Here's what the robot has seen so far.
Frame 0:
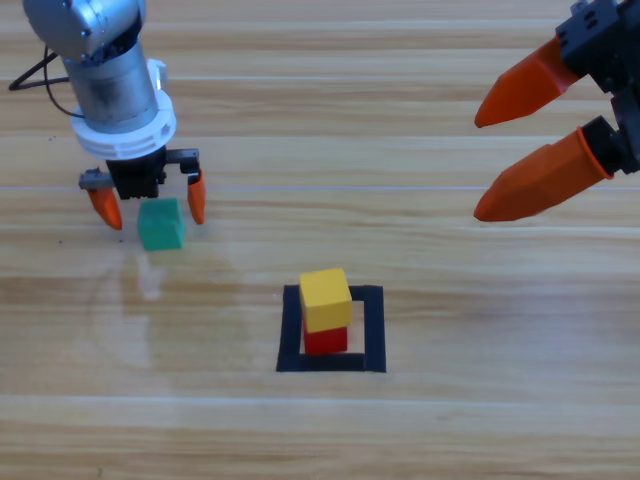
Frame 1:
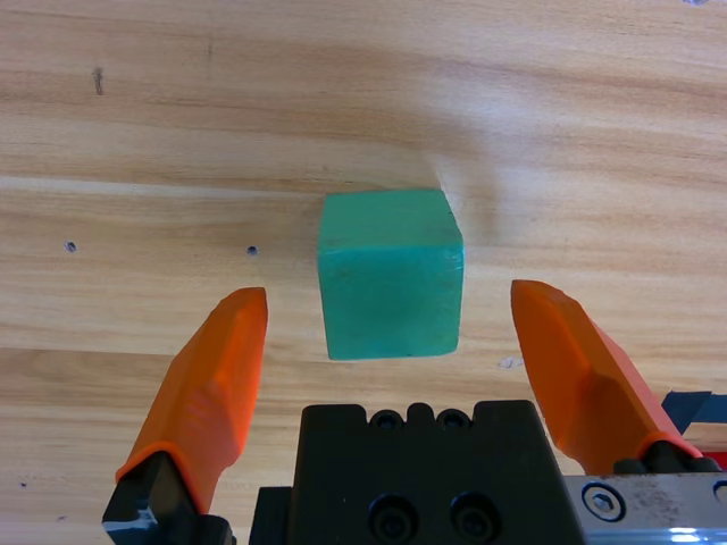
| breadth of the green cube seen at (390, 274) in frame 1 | 40 mm |
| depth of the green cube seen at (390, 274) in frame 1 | 123 mm |
